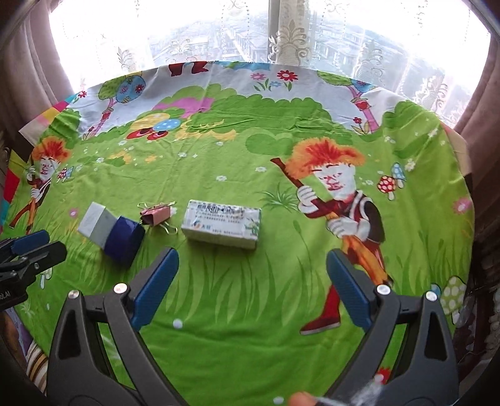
Prompt: After a quarter turn to the right, which edge would the pink binder clip near [156, 215] be closer to, the bottom or top?
A) top B) bottom
Response: A)

Prompt: Using clock directions with 12 straight ahead, is the pink binder clip near [156, 215] nearer 9 o'clock or 3 o'clock for someone in front of the camera facing it?
A) 3 o'clock B) 9 o'clock
Response: A)

